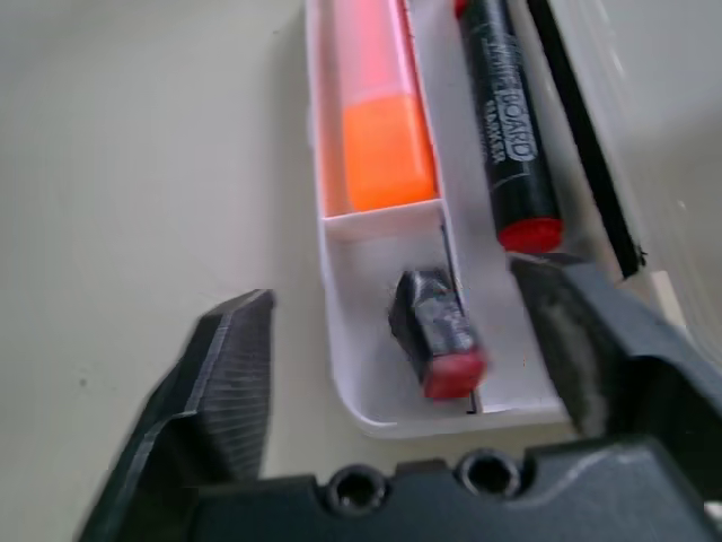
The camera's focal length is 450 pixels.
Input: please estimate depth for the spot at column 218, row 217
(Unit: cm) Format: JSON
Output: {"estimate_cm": 14.7}
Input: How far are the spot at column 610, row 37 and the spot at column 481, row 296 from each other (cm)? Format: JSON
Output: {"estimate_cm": 8.6}
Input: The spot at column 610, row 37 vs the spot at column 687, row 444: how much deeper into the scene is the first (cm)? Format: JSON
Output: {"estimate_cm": 6.7}
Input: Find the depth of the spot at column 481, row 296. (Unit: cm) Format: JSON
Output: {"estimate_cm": 12.6}
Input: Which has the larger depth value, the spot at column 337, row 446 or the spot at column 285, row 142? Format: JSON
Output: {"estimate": "spot at column 285, row 142"}
